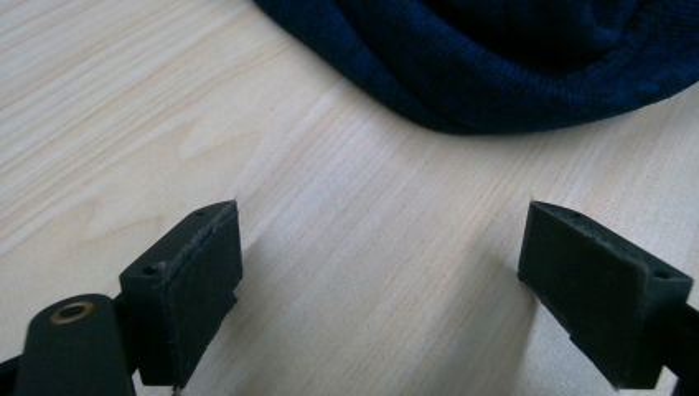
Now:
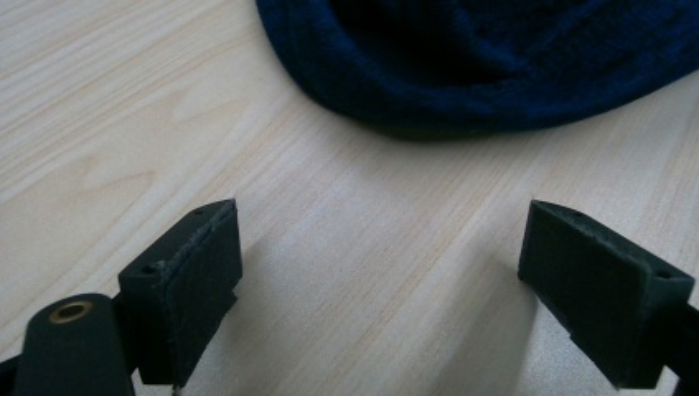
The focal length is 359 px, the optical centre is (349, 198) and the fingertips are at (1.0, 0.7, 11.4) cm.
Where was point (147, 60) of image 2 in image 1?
[150, 89]
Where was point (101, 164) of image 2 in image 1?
[105, 208]
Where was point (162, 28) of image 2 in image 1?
[165, 53]
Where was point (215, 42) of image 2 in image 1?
[221, 67]
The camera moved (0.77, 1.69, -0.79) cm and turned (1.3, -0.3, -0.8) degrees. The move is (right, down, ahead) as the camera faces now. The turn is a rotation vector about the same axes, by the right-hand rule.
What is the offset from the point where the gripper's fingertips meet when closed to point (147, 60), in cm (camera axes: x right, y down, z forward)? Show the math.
Same point in image 1: (150, 89)
Lens distortion: small
Without the rotation = (150, 89) rotated by (-1.3, 0.3, 0.8) degrees = (155, 95)
Shift in y = 95 - 60 = 35 px
Pixels from centre = 95 - 198 = -103 px
Depth = (focal length * move down - pixels from centre * move ahead) / shift = (359 * 1.69 - (-103) * (-0.79)) / 35 = (606.71 - 81.37) / 35 = 525.34 / 35 = 15.0 cm
Right of the camera = (x - centre x) * depth / focal length = (147 - 349) * 15.0 / 359 = -8.4 cm
Down from the camera = (y - centre y) * depth / focal length = (60 - 198) * 15.0 / 359 = -5.8 cm
From the fingertips = (right, down, depth) - fingertips = (-8.4, -5.8, 15.0) - (1.0, 0.7, 11.4) = (-9.4, -6.5, 3.6) cm
Would closing now pinch that exact spot? no
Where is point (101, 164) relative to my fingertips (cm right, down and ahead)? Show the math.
Same point in image 1: (105, 208)
Lens distortion: small
Without the rotation = (105, 208) rotated by (-1.3, 0.3, 0.8) degrees = (107, 213)
Shift in y = 213 - 164 = 49 px
Pixels from centre = 213 - 198 = 15 px
Depth = (focal length * move down - pixels from centre * move ahead) / shift = (359 * 1.69 - 15 * (-0.79)) / 49 = (606.71 - (-11.85)) / 49 = 618.56 / 49 = 12.6 cm
Right of the camera = (x - centre x) * depth / focal length = (101 - 349) * 12.6 / 359 = -8.7 cm
Down from the camera = (y - centre y) * depth / focal length = (164 - 198) * 12.6 / 359 = -1.2 cm
From the fingertips = (right, down, depth) - fingertips = (-8.7, -1.2, 12.6) - (1.0, 0.7, 11.4) = (-9.7, -1.9, 1.2) cm
Would closing now pinch that exact spot? no
